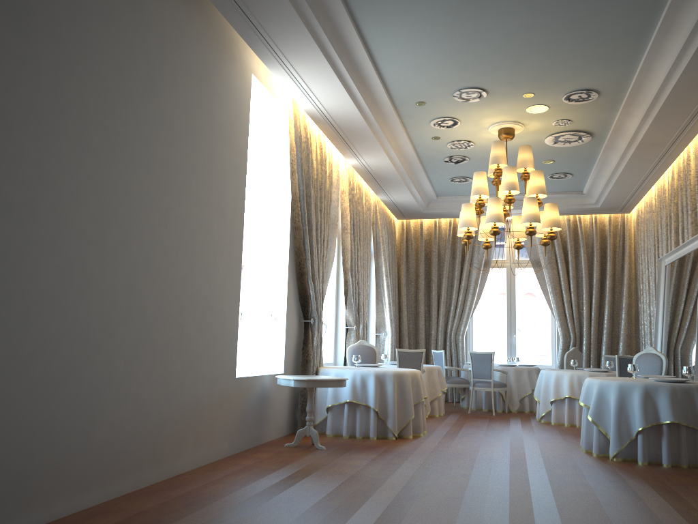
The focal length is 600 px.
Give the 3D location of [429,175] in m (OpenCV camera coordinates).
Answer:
(1.49, -1.61, 11.28)

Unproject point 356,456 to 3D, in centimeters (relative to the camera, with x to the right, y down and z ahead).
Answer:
(7, 200, 623)

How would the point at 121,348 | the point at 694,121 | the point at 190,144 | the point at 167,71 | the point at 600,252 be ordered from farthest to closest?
the point at 600,252
the point at 694,121
the point at 190,144
the point at 167,71
the point at 121,348

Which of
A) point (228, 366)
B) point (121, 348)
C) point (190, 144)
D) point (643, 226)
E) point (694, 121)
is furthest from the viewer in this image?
point (643, 226)

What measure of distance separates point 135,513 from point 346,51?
4843mm

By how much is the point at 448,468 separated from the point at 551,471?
967mm

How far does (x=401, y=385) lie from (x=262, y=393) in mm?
1854

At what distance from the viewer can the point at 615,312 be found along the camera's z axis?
41.7 feet

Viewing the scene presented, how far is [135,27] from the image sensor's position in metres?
4.57

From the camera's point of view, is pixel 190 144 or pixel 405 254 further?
pixel 405 254

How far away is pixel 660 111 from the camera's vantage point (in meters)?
7.37

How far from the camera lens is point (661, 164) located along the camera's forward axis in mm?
9362

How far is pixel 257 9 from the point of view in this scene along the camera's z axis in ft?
17.7

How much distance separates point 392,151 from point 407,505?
607 cm

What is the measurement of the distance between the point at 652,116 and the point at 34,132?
23.1 ft

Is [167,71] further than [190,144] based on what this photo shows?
No

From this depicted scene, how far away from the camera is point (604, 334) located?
1244cm

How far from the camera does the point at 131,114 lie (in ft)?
14.8

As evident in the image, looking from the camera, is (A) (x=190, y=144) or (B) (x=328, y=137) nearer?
(A) (x=190, y=144)

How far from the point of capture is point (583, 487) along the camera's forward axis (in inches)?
199

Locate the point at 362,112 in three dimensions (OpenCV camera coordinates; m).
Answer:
(0.17, -1.91, 7.77)

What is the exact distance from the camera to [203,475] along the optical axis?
5.09 metres

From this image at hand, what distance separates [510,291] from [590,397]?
671cm
